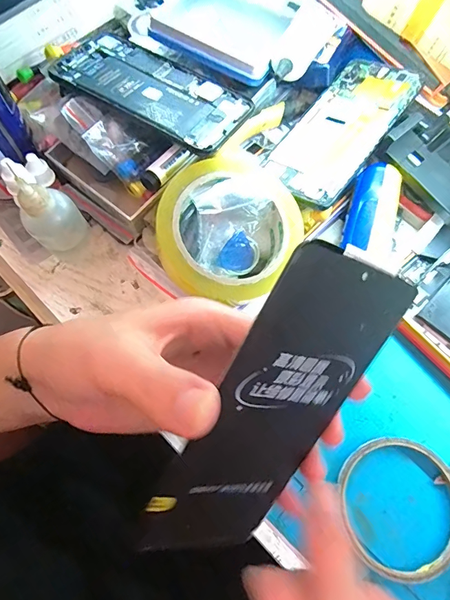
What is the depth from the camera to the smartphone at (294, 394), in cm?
16.8
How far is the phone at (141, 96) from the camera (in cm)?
30.0
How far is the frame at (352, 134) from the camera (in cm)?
31.8
